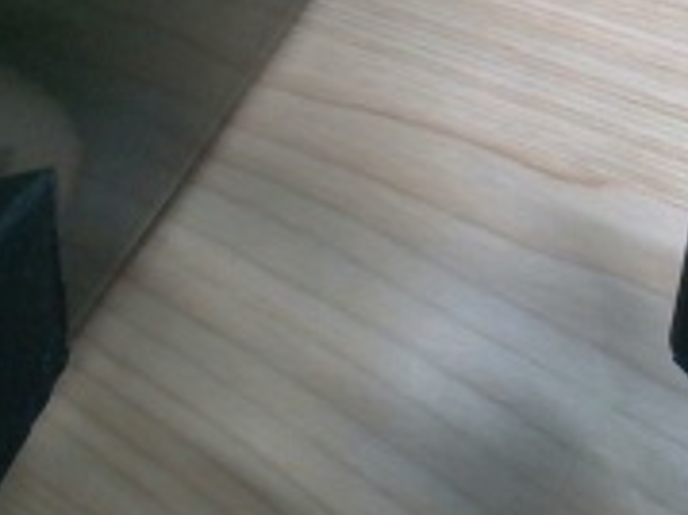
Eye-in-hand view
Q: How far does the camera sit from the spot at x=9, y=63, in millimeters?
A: 81mm
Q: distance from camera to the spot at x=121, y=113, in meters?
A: 0.106m
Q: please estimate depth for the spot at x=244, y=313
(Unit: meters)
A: 0.136m
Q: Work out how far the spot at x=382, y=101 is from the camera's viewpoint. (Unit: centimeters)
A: 15.6cm
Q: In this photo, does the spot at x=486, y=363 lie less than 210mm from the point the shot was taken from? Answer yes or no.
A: yes
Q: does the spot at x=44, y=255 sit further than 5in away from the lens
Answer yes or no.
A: no
